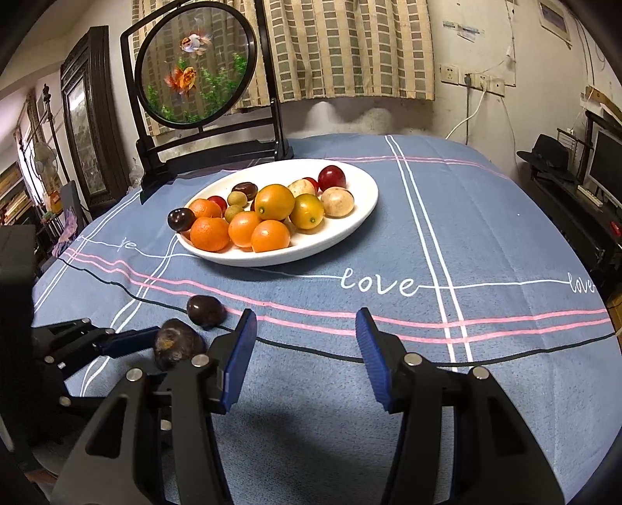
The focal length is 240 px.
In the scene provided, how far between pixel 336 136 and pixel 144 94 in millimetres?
488

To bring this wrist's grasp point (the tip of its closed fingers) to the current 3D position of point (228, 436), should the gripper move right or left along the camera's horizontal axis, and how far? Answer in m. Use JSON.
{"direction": "left", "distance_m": 0.051}

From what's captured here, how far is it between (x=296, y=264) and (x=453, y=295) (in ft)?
0.479

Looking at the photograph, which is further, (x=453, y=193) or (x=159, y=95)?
(x=159, y=95)

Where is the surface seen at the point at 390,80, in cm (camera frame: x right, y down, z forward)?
(29.7, -62.6, 66.1)

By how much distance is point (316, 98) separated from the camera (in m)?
0.889

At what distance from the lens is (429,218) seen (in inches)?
9.79

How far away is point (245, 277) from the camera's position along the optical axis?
0.223m

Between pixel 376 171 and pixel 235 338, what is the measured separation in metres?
0.341

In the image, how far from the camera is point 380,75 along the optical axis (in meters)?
0.651

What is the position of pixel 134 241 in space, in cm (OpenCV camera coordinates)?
(-27.0, -1.9, 30.1)

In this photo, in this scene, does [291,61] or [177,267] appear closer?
[177,267]

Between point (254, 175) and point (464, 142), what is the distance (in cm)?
97.4

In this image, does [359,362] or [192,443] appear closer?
[192,443]

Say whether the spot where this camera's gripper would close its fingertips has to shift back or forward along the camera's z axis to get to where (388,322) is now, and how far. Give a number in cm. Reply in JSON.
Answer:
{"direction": "forward", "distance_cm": 3.6}

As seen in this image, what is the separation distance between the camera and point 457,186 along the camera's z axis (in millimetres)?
290

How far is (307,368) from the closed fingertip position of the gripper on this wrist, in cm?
4.4

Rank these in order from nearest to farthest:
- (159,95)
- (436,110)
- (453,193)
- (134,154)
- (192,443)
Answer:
(192,443), (453,193), (159,95), (436,110), (134,154)

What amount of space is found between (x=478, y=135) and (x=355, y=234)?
1045 millimetres

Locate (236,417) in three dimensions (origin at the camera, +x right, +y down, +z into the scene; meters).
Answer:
(-0.046, 0.106, 0.123)

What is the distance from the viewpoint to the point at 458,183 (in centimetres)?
29.6

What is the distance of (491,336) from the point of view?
130 millimetres

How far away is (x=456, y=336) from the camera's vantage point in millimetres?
142

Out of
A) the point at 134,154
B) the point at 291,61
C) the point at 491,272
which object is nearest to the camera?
the point at 491,272

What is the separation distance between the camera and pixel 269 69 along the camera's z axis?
337mm

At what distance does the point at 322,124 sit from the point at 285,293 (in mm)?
987

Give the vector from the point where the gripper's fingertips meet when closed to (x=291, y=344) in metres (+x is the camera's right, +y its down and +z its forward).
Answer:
(-0.013, 0.029, 0.034)
